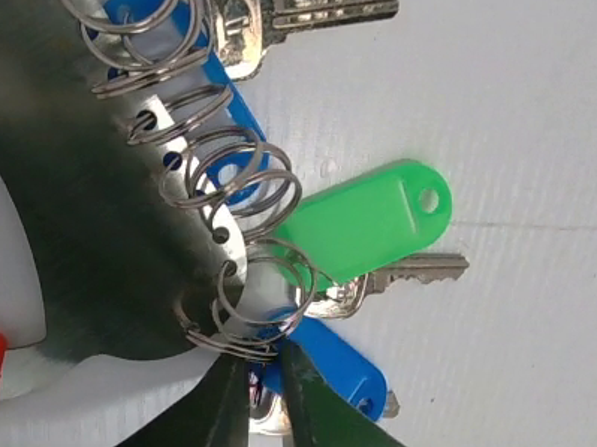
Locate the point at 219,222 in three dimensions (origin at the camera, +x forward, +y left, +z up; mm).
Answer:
(132, 18, 0)

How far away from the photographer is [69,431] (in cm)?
13.4

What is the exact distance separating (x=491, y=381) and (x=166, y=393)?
0.10 m

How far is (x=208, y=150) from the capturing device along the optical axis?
12.6cm

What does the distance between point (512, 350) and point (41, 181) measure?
0.481 ft

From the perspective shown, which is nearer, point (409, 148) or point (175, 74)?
point (175, 74)

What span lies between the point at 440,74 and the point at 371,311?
6.3cm

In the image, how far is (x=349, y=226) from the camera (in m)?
0.15

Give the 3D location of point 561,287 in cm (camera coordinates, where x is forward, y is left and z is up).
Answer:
(18.7, -8.3, -2.0)

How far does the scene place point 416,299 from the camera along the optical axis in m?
0.17

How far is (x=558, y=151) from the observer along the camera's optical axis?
17.1cm

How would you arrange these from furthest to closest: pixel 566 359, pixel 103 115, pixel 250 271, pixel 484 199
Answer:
pixel 566 359 > pixel 484 199 > pixel 250 271 > pixel 103 115

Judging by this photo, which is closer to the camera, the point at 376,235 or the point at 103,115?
the point at 103,115

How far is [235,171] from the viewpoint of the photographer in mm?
130

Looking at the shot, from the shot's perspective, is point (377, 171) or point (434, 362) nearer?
point (377, 171)

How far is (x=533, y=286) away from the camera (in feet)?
0.60

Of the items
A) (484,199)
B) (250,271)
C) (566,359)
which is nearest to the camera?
(250,271)

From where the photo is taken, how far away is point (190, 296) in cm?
13.4

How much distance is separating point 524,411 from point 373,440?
0.14 m

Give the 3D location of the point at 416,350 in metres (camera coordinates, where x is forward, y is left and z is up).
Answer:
(0.170, -0.034, -0.037)

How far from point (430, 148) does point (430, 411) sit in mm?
82

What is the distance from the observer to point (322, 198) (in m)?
0.14

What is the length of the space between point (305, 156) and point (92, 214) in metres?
0.05
